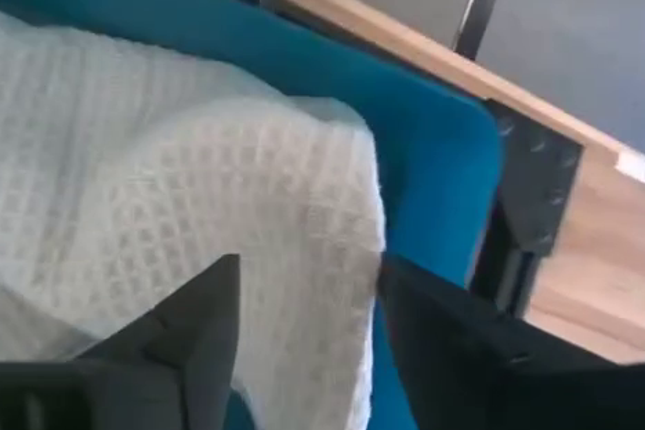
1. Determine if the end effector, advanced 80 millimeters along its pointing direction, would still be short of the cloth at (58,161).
no
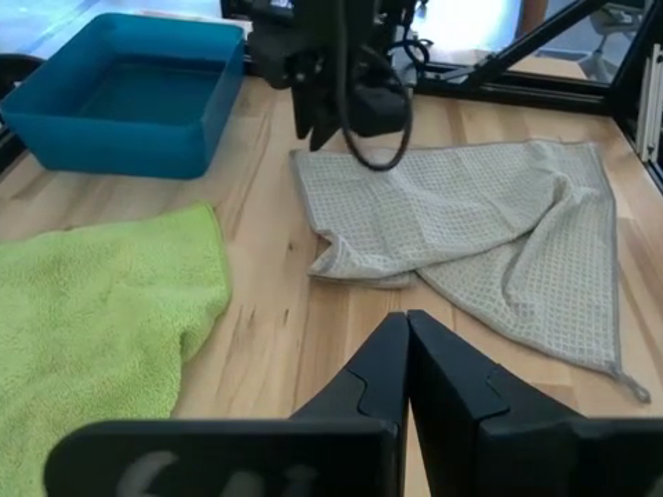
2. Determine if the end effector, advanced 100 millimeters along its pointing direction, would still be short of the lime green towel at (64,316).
yes
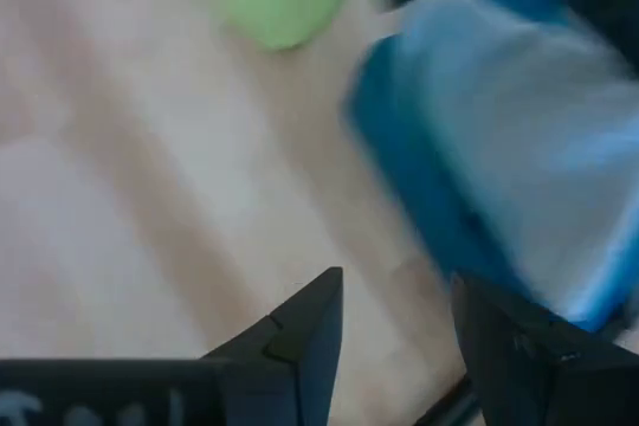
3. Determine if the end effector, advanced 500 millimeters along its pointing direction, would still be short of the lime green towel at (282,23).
no
